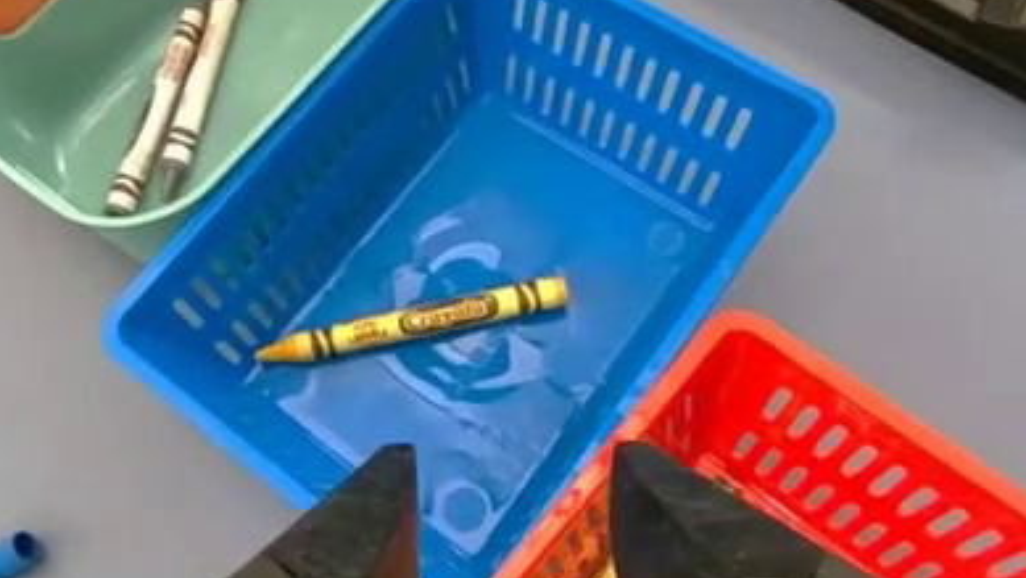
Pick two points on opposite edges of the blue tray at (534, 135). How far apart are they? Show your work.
Real size ~ 15.2 cm
Opposite edges: (269, 482), (661, 11)
Size in pixels = sqrt((661 - 269)**2 + (482 - 11)**2) = 613 px
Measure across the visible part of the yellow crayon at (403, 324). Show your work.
Real size ~ 9.1 cm
Opposite edges: (256, 356), (566, 289)
Size in pixels = sqrt((566 - 256)**2 + (356 - 289)**2) = 317 px
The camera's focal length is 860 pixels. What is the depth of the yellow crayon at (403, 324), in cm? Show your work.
Distance = focal length * real size / size in pixels = 860 * 9.1 / 317 = 24.7 cm
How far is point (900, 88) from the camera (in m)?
0.268
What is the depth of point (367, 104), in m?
0.233
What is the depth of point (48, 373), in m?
0.262
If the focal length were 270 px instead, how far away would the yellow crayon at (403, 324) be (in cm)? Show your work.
Distance = focal length * real size / size in pixels = 270 * 9.1 / 317 = 7.8 cm
